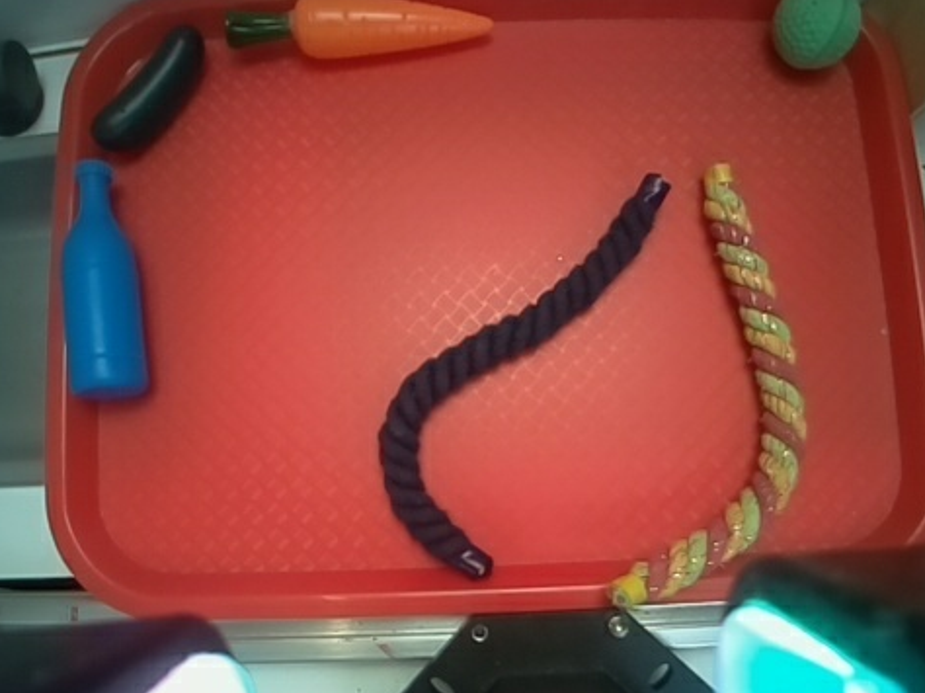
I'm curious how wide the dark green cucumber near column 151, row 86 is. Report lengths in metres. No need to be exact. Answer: 0.03
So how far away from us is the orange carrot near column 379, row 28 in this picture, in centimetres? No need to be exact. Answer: 30
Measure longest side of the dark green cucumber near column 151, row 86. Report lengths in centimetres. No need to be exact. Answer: 7
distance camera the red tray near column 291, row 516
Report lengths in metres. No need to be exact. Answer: 0.29
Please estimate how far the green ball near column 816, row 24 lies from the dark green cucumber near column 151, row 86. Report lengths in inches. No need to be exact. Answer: 12
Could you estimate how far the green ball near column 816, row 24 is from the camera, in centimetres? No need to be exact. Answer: 29
